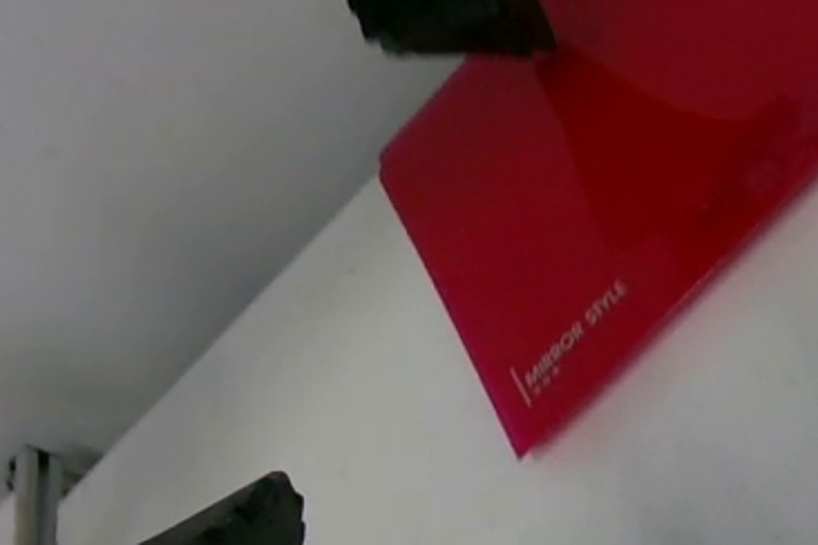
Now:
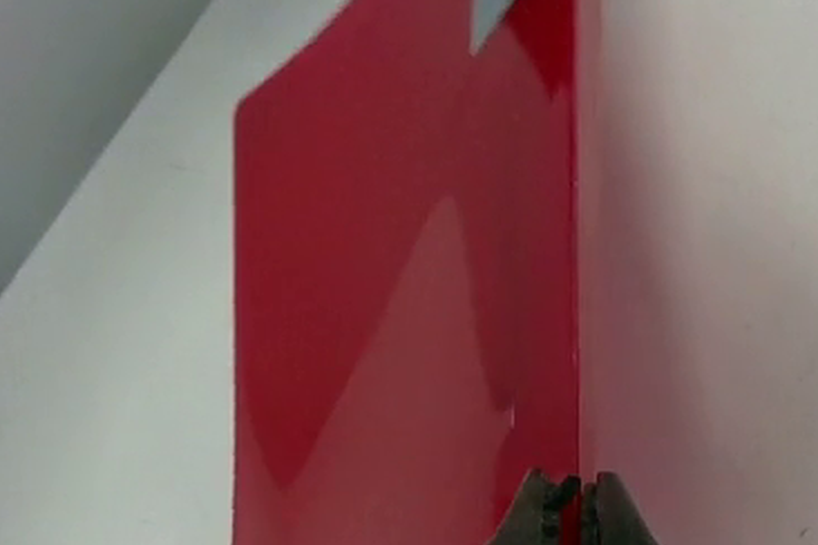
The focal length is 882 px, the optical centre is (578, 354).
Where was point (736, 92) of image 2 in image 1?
[817, 295]
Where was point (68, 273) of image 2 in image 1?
[252, 347]
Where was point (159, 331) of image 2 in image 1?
[301, 414]
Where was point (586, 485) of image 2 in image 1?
on the gripper
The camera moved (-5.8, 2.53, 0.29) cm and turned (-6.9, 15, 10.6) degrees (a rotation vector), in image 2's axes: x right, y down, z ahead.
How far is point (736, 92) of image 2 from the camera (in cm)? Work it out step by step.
Match in image 1: (817, 295)
Lens distortion: small
Corrected for the turn = (817, 295) rotated by (6.9, -15, -10.6) degrees = (559, 169)
Parallax in x = 559 - 736 = -177 px
Pixels from centre = 559 - 578 = -19 px
Depth = (focal length × move right - pixels from centre × move ahead) / parallax = (882 × (-5.8) - (-19) × 0.29) / (-177) = (-5115.6 - (-5.51)) / (-177) = -5110.09 / (-177) = 28.9 cm
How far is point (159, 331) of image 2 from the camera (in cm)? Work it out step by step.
Match in image 1: (301, 414)
Lens distortion: small
Corrected for the turn = (301, 414) rotated by (6.9, -15, -10.6) degrees = (29, 388)
Parallax in x = 29 - 159 = -130 px
Pixels from centre = 29 - 578 = -549 px
Depth = (focal length × move right - pixels from centre × move ahead) / parallax = (882 × (-5.8) - (-549) × 0.29) / (-130) = (-5115.6 - (-159.21)) / (-130) = -4956.39 / (-130) = 38.1 cm
